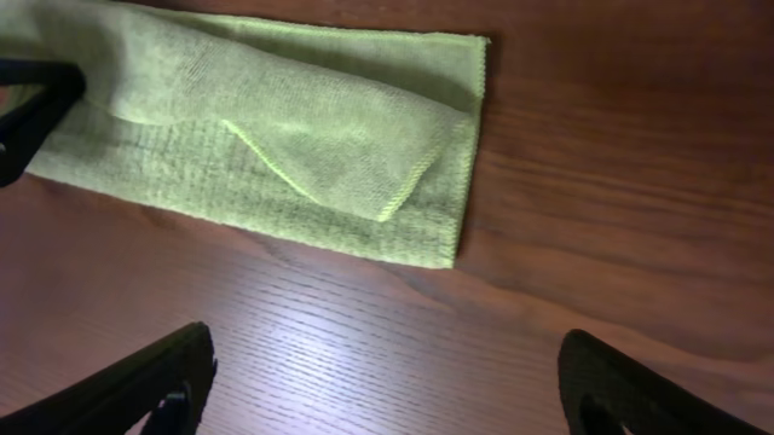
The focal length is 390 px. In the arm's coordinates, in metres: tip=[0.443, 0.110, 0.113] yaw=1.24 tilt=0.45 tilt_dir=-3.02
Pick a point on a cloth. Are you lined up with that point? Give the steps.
Cloth: at (286, 131)
Where the gripper would land: (430, 274)
Gap right in the image: about -0.082 m
Gap up in the image: about 0.080 m
Image right, in the arm's axes = (cos(yaw), sin(yaw)) = (cos(1.24), sin(1.24)) = (0.325, 0.946)
Image up, in the arm's axes = (-sin(yaw), cos(yaw)) = (-0.946, 0.325)
Move = gap right * image right + gap up * image up = -0.082 * (0.325, 0.946) + 0.080 * (-0.946, 0.325) = (-0.102, -0.052) m
Target = tip + move = (0.443, 0.110) + (-0.102, -0.052) = (0.341, 0.058) m
Distance to move = sqrt((-0.102)^2 + (-0.052)^2) = 0.114 m
Lined up (within 0.02 m)? 0.114 >= 0.02, so no
